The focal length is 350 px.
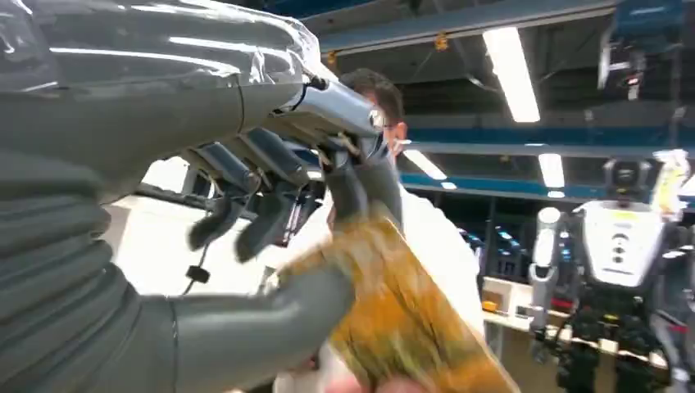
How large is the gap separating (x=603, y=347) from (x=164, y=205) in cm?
187.3

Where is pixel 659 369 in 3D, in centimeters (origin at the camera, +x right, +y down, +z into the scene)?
(125.9, 70.3, 142.7)

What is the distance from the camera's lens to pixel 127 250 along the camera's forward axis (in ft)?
1.248

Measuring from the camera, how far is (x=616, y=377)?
1.470 meters

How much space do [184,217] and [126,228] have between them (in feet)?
0.208

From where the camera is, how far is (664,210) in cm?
141.2

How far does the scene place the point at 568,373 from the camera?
1.562 meters

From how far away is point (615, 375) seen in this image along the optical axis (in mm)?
1470

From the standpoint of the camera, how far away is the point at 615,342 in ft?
4.838

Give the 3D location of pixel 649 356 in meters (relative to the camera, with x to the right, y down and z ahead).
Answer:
(1.229, 0.655, 1.438)

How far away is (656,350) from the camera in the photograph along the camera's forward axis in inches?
56.41

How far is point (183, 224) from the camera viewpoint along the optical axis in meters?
0.425

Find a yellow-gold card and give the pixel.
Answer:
[403,328]
